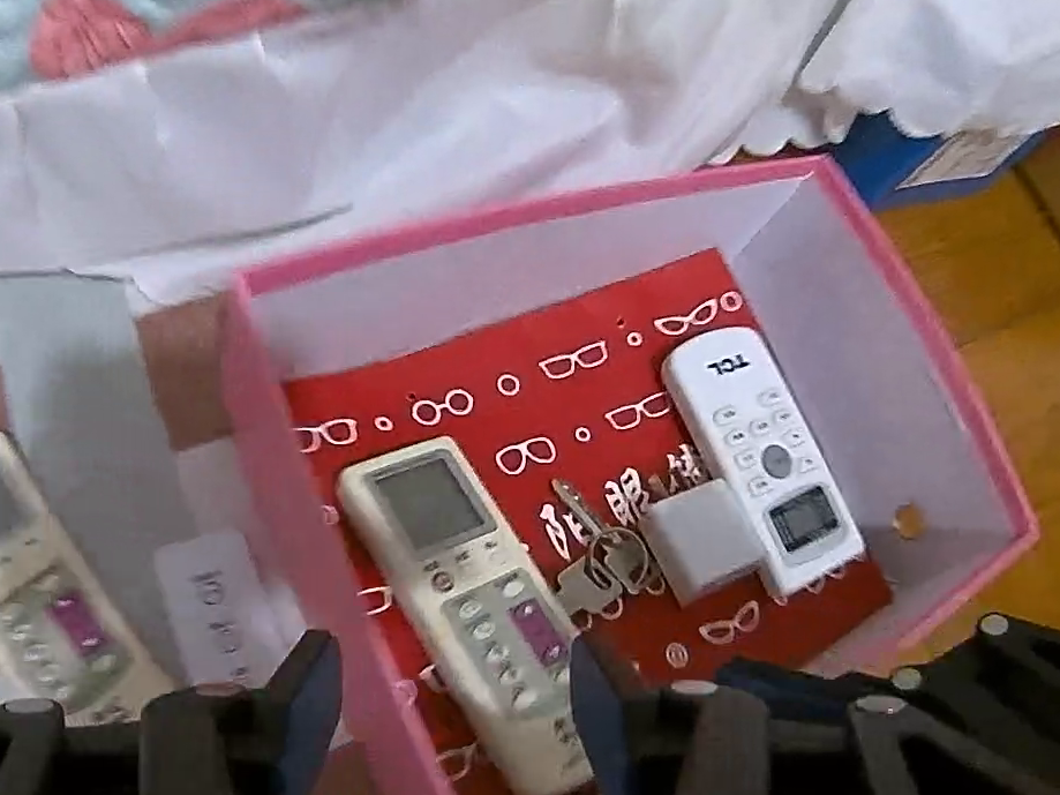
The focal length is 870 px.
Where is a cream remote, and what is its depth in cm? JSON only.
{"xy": [458, 568], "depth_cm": 31.3}
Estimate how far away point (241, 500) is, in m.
0.35
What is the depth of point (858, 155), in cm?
48.8
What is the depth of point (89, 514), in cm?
33.1
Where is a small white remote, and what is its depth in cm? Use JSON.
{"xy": [54, 631], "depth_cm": 29.6}
